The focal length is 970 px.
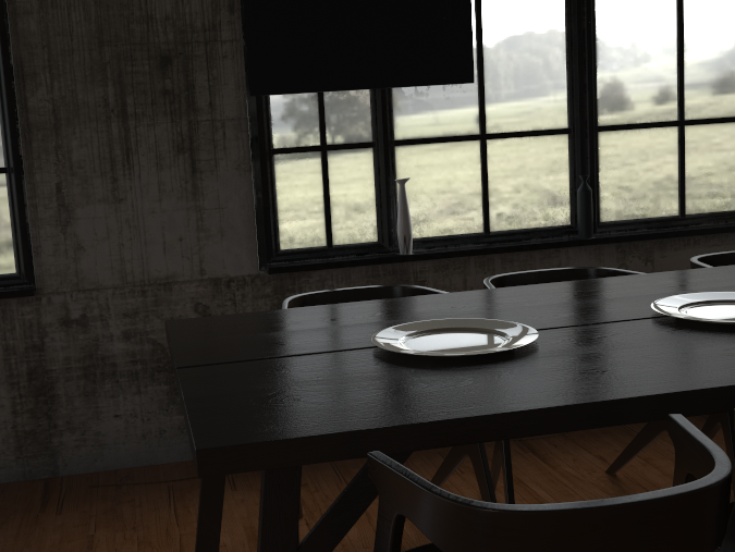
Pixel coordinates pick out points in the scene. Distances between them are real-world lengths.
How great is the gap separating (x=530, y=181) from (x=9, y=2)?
290 centimetres

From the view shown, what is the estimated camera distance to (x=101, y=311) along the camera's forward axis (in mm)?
4865

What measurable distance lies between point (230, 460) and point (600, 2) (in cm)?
405

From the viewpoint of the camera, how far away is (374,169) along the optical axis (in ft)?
17.1

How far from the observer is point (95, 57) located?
4.68 m

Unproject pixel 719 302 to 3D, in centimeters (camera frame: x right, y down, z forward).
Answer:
(124, 9, 353)

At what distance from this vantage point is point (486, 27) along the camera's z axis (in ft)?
17.3

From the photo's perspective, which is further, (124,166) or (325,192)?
(325,192)

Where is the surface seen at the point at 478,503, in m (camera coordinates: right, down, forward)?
(0.21, 0.43, 1.87)

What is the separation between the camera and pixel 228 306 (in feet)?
16.5

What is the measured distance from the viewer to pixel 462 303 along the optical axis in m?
3.78

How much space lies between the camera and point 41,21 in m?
4.60

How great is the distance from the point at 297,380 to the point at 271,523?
1.65ft

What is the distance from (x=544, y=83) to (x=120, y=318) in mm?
2635

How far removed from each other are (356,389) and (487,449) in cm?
259

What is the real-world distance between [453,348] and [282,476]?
2.83ft

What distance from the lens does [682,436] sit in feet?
7.43

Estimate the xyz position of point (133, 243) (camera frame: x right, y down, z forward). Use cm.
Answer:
(-120, -17, 486)

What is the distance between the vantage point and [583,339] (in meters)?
3.09

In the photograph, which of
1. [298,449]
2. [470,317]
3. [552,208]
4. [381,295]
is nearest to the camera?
[298,449]

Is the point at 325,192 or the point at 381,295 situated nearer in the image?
the point at 381,295

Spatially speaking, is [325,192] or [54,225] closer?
[54,225]

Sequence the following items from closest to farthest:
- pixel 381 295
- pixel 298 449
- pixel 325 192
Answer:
pixel 298 449 → pixel 381 295 → pixel 325 192
